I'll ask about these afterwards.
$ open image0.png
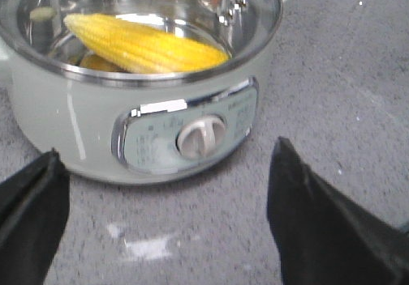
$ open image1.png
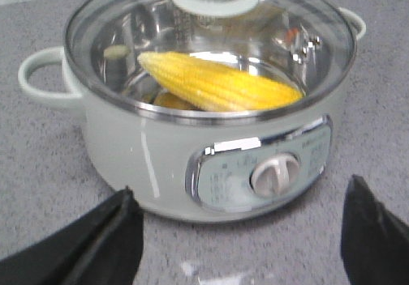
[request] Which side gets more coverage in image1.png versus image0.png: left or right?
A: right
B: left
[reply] B
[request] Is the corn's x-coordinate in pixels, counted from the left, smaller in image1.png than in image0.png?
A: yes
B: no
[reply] B
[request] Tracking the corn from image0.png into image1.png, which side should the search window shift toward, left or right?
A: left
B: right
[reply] B
